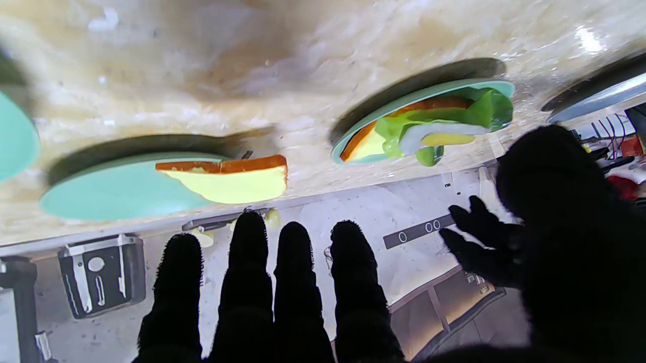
Prompt: I'd like to know how much farther the slice at column 227, row 177 is than point column 315, row 50 from where the camera is. Report lengths in centimetres. Leave out the unit.
Response: 8

Prompt: please estimate depth for point column 354, row 27
Report lengths in centimetres. Leave out the unit.
Response: 15

Prompt: Depth of point column 101, row 94 from the viewer? Report lengths in centimetres. Leave out the unit.
Response: 15

Prompt: Would you say point column 329, row 209 is behind point column 421, row 161, depth-wise, from the camera's view?
Response: yep

